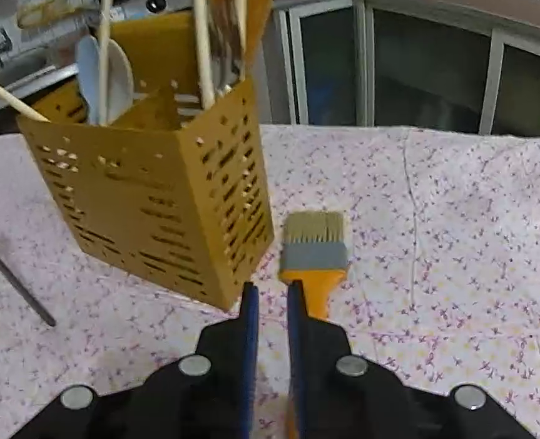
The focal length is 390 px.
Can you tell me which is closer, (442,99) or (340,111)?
(442,99)

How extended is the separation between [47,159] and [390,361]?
25.2 cm

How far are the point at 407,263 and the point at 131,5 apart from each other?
3.040ft

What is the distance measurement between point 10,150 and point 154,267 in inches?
15.57

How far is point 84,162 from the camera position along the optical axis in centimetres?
20.9

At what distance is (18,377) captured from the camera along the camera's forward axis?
0.209 m

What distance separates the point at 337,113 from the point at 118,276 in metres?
1.236

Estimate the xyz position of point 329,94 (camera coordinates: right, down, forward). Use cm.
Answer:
(21.1, -44.1, 130.4)

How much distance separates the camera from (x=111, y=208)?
0.229m

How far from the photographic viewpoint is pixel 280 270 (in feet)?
0.853

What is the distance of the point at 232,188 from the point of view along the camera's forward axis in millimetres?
220

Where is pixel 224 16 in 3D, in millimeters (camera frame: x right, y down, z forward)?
(-25, -109, 186)

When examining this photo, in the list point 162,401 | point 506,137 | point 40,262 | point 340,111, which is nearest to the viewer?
point 162,401

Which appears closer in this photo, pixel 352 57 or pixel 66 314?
pixel 66 314

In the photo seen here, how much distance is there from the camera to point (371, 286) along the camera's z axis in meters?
0.241

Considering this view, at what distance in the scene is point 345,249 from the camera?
0.261 m

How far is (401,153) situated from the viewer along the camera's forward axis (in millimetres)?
339
